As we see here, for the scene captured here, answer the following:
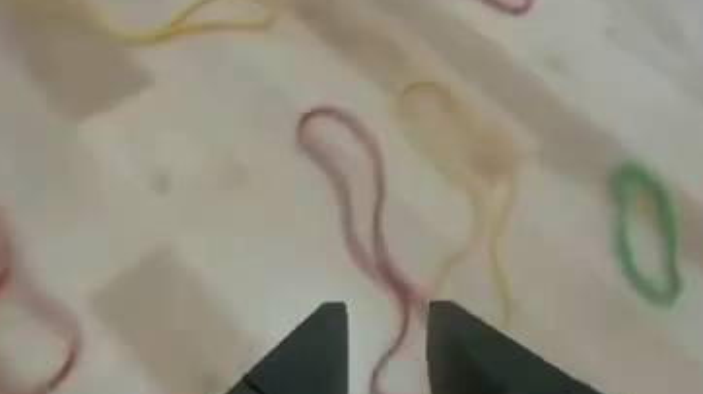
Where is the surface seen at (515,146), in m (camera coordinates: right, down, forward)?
(0.084, -0.026, 0.329)

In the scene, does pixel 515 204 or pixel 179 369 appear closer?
pixel 179 369

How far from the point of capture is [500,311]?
0.896 feet

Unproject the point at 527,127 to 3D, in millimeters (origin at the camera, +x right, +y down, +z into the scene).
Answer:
(93, -37, 339)

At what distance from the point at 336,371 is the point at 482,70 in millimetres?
302

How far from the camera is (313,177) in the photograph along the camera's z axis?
0.964 ft

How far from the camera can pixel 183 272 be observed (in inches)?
10.00

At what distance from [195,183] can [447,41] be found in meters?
0.172

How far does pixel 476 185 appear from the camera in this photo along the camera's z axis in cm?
31.0

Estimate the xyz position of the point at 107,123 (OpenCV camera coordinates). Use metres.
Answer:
(-0.112, -0.034, 0.288)

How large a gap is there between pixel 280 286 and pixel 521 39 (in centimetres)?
21.8

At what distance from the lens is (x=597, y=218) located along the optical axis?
31.3cm

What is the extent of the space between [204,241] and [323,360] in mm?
192

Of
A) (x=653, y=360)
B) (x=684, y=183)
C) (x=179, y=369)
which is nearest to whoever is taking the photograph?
(x=179, y=369)

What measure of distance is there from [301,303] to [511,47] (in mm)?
208

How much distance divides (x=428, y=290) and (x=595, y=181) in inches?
4.58

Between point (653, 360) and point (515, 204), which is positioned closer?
point (653, 360)

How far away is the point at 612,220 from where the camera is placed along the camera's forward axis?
1.031ft

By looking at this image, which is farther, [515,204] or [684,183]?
[684,183]

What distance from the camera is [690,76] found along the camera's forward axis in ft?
1.278

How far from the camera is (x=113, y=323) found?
9.33 inches

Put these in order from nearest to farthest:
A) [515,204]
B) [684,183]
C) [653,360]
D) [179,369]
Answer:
[179,369] → [653,360] → [515,204] → [684,183]

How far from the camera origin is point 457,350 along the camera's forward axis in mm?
87
